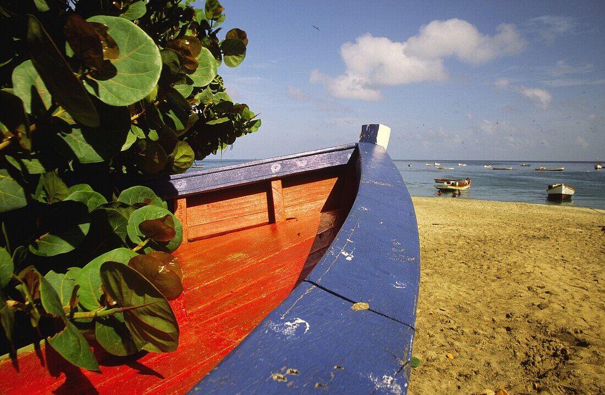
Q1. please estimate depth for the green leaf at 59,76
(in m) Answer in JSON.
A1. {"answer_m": 0.507}

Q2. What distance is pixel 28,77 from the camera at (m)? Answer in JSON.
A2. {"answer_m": 0.584}

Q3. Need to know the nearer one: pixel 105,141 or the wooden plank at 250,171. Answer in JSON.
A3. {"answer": "pixel 105,141"}

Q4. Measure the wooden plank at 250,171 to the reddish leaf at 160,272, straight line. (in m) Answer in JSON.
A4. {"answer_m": 1.206}

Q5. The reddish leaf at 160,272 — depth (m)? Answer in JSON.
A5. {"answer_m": 0.651}

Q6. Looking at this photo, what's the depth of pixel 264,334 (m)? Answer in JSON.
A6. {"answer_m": 0.524}

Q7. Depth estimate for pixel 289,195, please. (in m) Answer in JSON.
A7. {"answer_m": 2.021}

